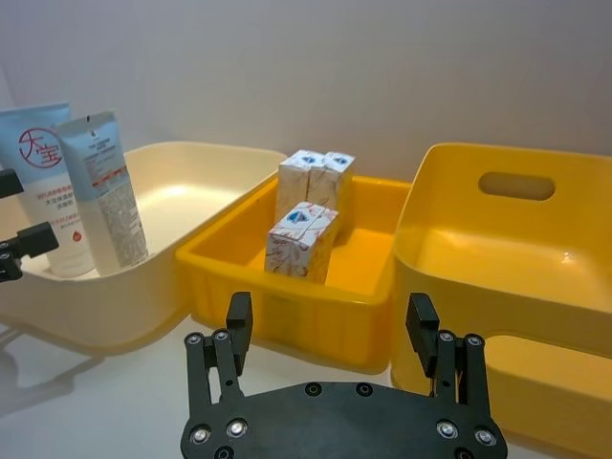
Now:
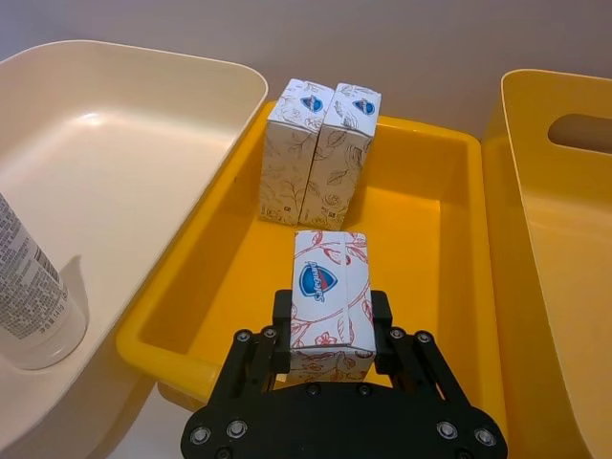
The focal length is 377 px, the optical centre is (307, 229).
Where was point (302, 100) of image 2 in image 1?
[303, 158]
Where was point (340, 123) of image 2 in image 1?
[322, 166]
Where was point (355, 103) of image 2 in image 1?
[334, 159]
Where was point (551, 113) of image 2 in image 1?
[475, 171]
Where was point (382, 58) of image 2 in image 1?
[361, 143]
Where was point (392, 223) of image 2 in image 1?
[369, 247]
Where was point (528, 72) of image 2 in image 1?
[451, 144]
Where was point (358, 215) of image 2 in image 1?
[344, 242]
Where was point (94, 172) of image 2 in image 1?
[172, 216]
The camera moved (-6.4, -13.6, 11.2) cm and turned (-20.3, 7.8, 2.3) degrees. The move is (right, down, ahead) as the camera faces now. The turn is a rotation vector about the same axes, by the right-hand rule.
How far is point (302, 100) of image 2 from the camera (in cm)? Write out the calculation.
In image 1: (303, 158)
Lens distortion: small
Corrected for the turn = (303, 158) rotated by (20.3, -7.8, -2.3) degrees = (240, 2)
Parallax in y = 2 − 100 = -98 px
Pixels from centre = 2 − 229 = -227 px
Depth = (focal length × move down − pixels from centre × move ahead) / parallax = (377 × (-13.6) − (-227) × 11.2) / (-98) = (-5127.2 − (-2542.4)) / (-98) = -2584.8 / (-98) = 26.4 cm
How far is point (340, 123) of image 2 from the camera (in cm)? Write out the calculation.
In image 1: (322, 166)
Lens distortion: small
Corrected for the turn = (322, 166) rotated by (20.3, -7.8, -2.3) degrees = (263, 13)
Parallax in y = 13 − 123 = -110 px
Pixels from centre = 13 − 229 = -216 px
Depth = (focal length × move down − pixels from centre × move ahead) / parallax = (377 × (-13.6) − (-216) × 11.2) / (-110) = (-5127.2 − (-2419.2)) / (-110) = -2708 / (-110) = 24.6 cm
